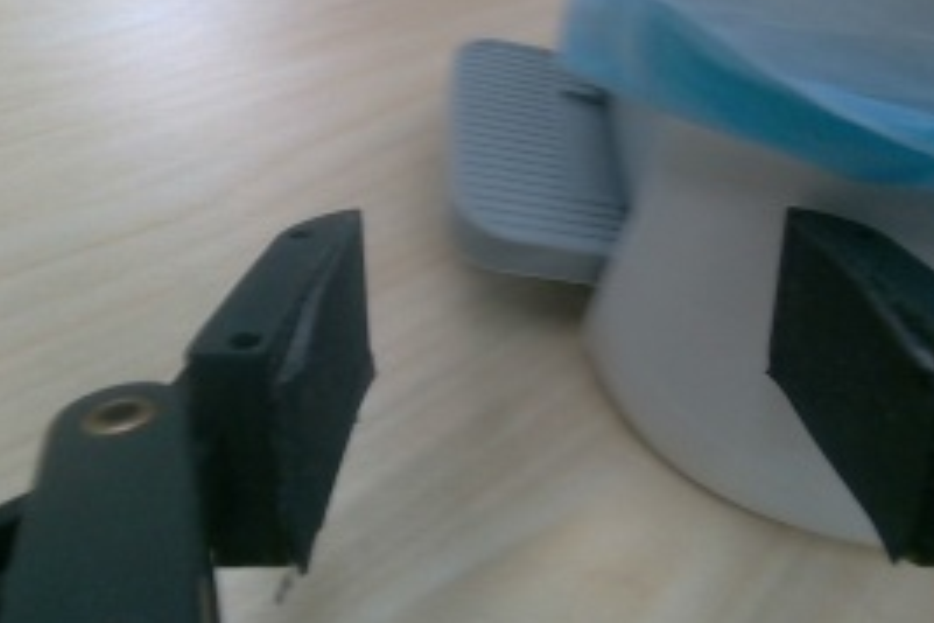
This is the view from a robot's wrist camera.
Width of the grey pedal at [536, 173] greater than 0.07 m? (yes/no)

no

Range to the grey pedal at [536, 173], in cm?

17.6 cm

